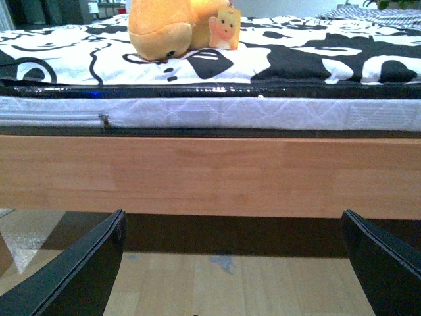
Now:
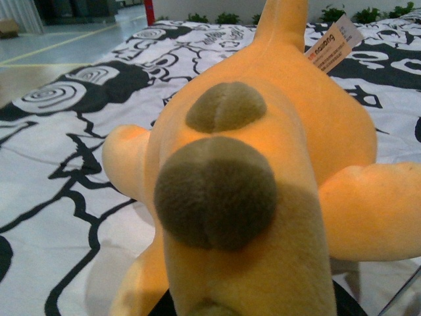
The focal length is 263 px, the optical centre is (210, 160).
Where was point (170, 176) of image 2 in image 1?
moved
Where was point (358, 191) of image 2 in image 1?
out of view
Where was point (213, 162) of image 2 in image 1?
moved
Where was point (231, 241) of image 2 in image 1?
moved
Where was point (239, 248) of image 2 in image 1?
moved
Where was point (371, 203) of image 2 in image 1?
out of view
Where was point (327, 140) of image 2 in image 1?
out of view
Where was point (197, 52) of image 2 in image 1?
hidden
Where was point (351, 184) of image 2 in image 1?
out of view
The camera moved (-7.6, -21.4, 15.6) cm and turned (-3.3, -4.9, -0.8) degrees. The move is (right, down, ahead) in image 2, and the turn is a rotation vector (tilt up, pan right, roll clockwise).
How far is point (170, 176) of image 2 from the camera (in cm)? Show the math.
In image 1: it moved, so can't triangulate
Estimated depth ≈ 7.7 cm
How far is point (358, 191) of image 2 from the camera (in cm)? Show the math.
In image 1: out of view, so can't triangulate
Estimated depth ≈ 10.5 cm
